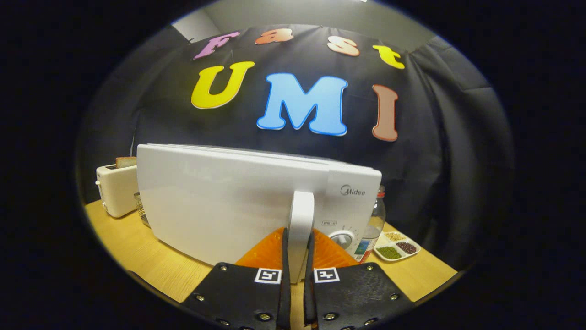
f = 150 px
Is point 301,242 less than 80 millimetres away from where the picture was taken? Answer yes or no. No
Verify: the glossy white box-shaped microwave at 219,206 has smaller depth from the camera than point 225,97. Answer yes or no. Yes
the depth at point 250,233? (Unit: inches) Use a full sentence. The range from the camera to point 250,233 is 5.7 inches.
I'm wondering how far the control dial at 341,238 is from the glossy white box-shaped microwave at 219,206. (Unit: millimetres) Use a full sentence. The vector from the glossy white box-shaped microwave at 219,206 to the control dial at 341,238 has a length of 139 millimetres.
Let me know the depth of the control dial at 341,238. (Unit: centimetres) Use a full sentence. In camera coordinates, the control dial at 341,238 has a depth of 14.8 centimetres.
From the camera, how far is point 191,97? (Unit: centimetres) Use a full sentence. The distance between the lens and point 191,97 is 50.4 centimetres.
